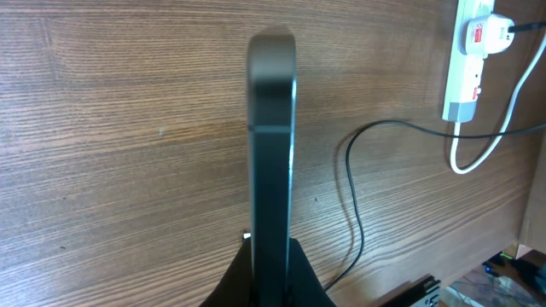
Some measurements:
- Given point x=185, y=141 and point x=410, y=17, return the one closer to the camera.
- That's point x=185, y=141.
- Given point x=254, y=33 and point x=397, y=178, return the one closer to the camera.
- That's point x=254, y=33.
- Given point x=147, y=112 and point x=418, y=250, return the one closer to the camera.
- That's point x=147, y=112.
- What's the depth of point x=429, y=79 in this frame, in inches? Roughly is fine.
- About 16 in from the camera.
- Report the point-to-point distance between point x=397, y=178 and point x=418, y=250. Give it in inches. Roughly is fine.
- I get 7 in.
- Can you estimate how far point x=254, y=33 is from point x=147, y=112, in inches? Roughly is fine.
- Around 5 in, point to point.
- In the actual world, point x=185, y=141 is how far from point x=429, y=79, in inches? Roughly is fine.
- Somewhere around 14 in.
